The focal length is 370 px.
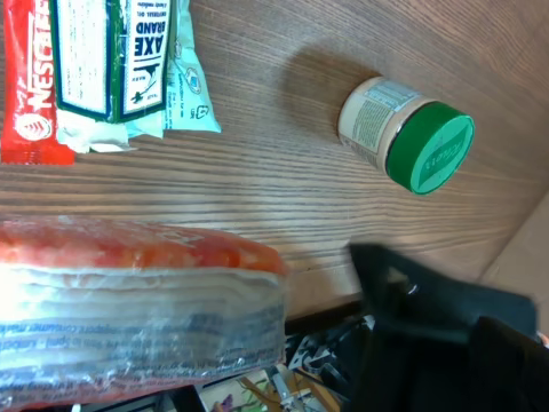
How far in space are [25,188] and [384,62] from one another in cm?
26.9

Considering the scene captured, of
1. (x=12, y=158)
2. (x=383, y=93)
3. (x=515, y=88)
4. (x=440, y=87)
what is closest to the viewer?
(x=12, y=158)

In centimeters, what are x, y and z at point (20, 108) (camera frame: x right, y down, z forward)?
(-11.9, -4.6, 17.4)

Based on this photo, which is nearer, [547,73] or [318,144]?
[318,144]

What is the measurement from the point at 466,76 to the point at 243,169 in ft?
0.84

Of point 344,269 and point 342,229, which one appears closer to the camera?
point 342,229

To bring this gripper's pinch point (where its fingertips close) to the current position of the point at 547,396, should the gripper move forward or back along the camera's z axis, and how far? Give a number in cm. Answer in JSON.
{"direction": "back", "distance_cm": 3.1}

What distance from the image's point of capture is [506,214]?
2.323 ft

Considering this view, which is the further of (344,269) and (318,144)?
(344,269)

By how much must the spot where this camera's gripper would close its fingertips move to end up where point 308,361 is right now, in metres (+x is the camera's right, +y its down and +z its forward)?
(0.044, 0.167, 0.384)

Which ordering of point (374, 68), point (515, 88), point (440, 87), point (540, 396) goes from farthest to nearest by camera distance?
point (515, 88)
point (440, 87)
point (374, 68)
point (540, 396)

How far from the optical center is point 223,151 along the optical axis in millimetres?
265

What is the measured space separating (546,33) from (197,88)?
434mm

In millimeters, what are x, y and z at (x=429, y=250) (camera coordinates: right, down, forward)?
(249, 71, 591)

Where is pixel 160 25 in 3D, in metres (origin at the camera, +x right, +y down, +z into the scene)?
(-0.043, -0.069, 0.141)

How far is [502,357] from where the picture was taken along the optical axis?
7.7 cm

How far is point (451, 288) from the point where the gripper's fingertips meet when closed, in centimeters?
6.9

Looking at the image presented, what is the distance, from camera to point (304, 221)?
0.36 meters

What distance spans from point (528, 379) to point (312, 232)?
0.31 m

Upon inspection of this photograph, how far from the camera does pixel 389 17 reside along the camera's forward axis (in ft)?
0.91

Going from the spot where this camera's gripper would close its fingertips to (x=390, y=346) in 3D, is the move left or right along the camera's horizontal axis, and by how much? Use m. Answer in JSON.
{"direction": "right", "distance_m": 0.051}

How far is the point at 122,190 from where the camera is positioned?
239mm

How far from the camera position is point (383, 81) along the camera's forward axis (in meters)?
0.29

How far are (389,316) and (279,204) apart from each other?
185 millimetres

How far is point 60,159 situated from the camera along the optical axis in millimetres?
197

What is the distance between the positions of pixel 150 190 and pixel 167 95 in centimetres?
8.9

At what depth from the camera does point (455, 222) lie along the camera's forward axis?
1.919ft
